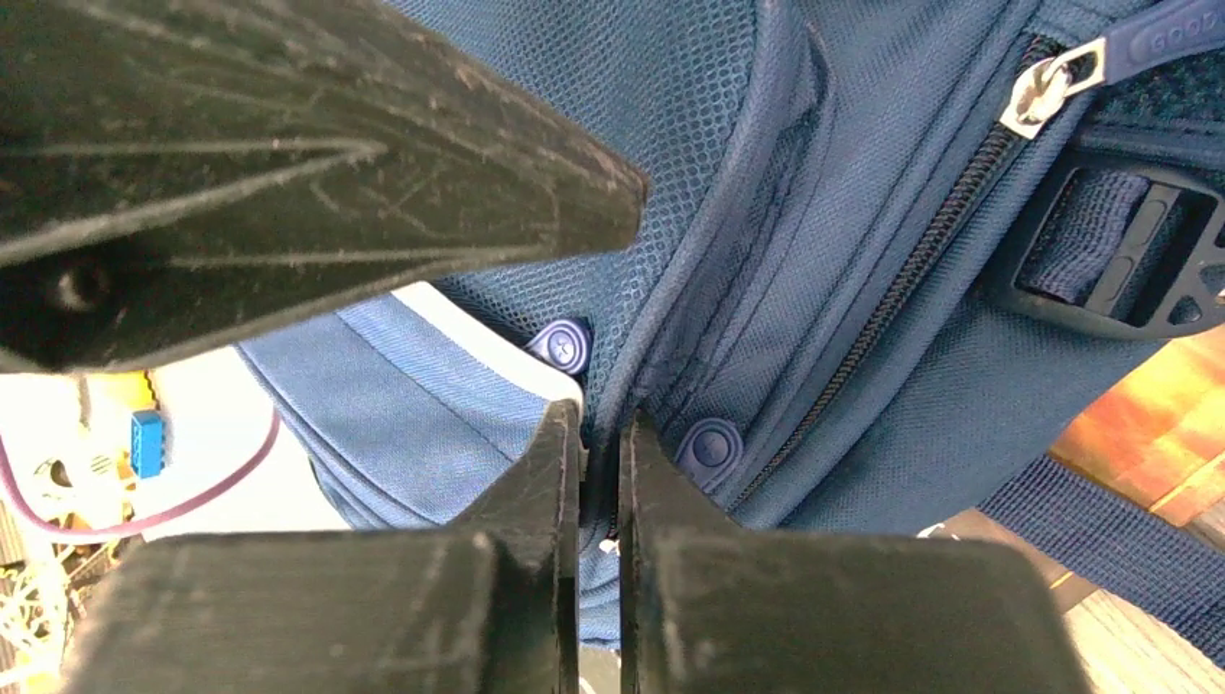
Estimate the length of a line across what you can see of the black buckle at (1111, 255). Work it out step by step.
Physical size: about 3.5 cm
Endpoints: (1098, 334), (1127, 160)
Size in the image = sqrt((1127 - 1098)^2 + (334 - 160)^2) = 176 px
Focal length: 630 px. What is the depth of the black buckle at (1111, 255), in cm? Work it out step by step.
Distance from the camera = focal length * physical size / size in the image = 630 * 3.5 / 176 = 12.5 cm
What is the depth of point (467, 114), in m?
0.069
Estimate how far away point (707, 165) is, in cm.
11.7
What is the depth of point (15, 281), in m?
0.072
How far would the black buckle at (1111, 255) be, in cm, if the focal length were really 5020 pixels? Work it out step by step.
Distance from the camera = focal length * physical size / size in the image = 5020 * 3.5 / 176 = 99.8 cm
